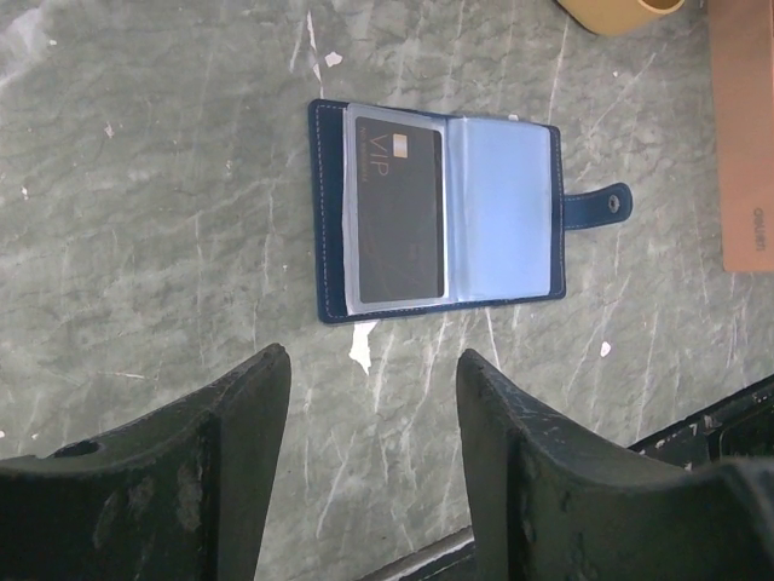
(1) how far the navy card holder at <445, 211> from the black VIP credit card at <399, 151>
(in inches) Digits only.
Solution: 1.5
(2) What's the biggest dimension of the black VIP credit card in inches? Digits only.
Solution: 3.3
